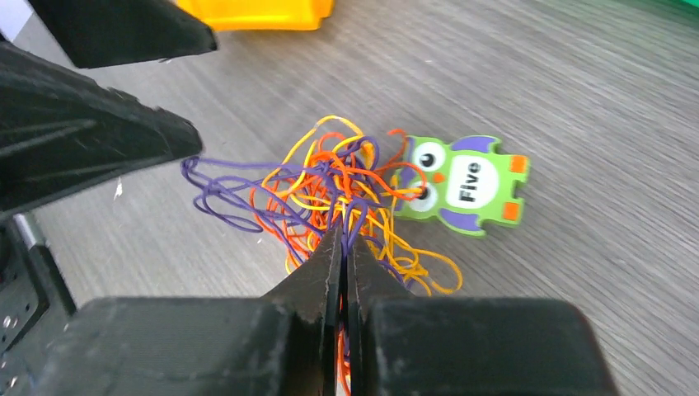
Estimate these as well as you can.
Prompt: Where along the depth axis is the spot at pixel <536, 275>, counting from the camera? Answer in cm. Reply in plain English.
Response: The distance from the camera to the spot at pixel <536, 275> is 18.7cm.

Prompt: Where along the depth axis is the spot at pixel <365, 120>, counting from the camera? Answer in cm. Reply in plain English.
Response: The distance from the camera to the spot at pixel <365, 120> is 24.2cm.

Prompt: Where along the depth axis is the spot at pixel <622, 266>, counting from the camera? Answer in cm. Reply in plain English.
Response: The distance from the camera to the spot at pixel <622, 266> is 17.4cm.

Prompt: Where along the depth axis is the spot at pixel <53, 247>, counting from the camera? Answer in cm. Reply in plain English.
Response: The distance from the camera to the spot at pixel <53, 247> is 34.6cm.

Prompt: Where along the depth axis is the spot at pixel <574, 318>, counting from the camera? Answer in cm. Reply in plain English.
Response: The distance from the camera to the spot at pixel <574, 318> is 3.4cm.

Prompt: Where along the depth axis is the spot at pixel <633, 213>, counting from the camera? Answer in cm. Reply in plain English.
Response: The distance from the camera to the spot at pixel <633, 213> is 17.6cm.

